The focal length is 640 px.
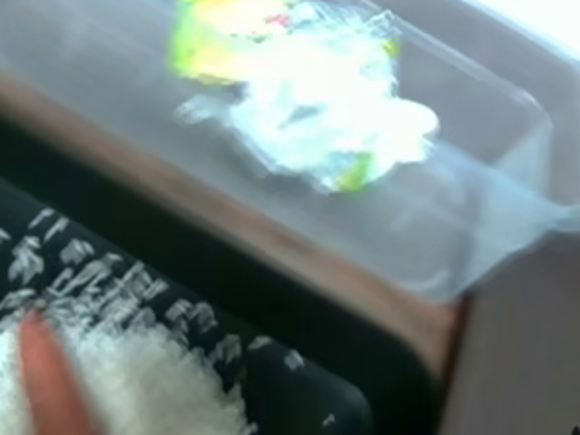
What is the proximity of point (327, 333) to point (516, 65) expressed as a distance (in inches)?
7.43

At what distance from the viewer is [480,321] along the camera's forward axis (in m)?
0.347

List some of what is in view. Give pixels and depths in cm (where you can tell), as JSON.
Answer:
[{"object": "clear tub", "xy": [502, 193]}, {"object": "yellow-green wrapper", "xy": [229, 30], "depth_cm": 25.7}]

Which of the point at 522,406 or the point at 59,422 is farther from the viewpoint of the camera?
the point at 522,406

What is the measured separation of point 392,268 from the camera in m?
0.329

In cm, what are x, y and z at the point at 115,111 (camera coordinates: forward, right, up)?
(31.4, -8.7, 5.2)

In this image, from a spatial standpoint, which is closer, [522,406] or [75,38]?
[75,38]

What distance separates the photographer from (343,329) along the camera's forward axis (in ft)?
0.889

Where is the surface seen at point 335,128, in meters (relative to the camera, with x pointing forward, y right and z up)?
(0.280, 0.019, 0.038)

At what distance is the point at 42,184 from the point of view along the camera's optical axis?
0.920 feet

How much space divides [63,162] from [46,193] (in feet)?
0.073

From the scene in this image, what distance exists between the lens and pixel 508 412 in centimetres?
31.9

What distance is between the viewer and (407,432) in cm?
26.3

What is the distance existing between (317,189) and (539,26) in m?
0.354

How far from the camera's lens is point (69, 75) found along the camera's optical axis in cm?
30.6

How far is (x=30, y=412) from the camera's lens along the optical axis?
0.766ft

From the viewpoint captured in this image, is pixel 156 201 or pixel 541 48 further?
pixel 541 48

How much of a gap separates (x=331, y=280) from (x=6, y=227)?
0.156 meters
